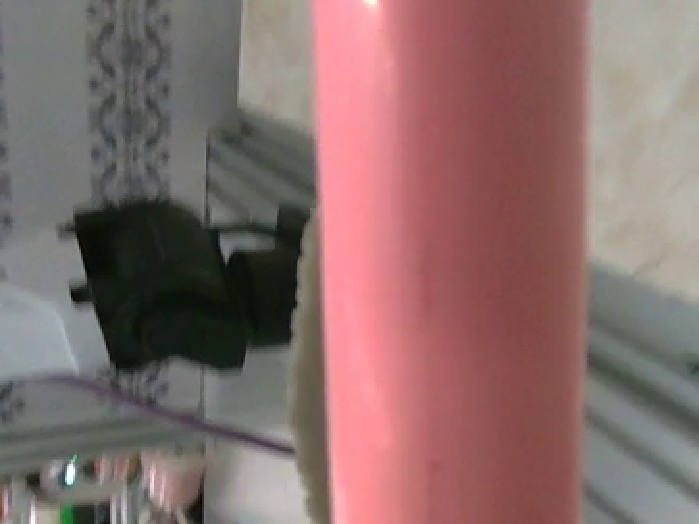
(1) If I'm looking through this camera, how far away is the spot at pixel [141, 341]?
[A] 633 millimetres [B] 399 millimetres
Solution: [B]
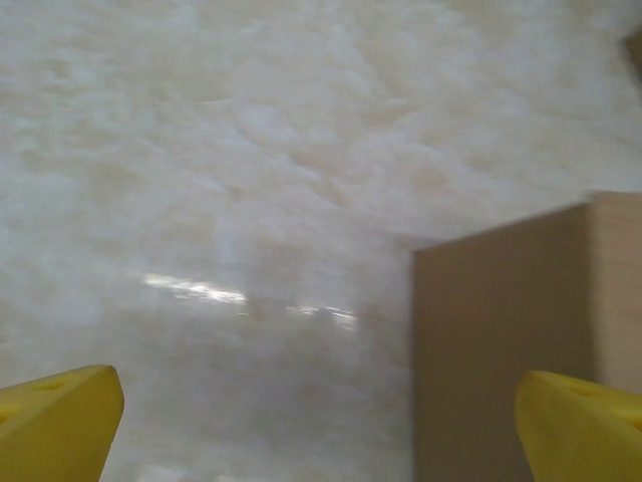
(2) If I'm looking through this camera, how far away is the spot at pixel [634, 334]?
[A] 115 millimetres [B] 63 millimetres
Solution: [A]
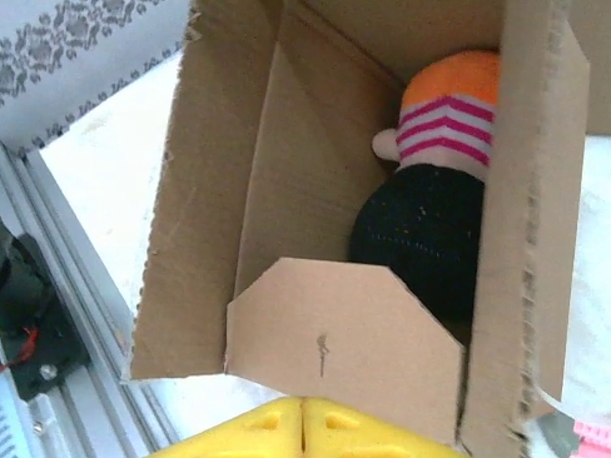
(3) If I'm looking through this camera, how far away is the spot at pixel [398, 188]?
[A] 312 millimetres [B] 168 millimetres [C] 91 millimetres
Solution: [A]
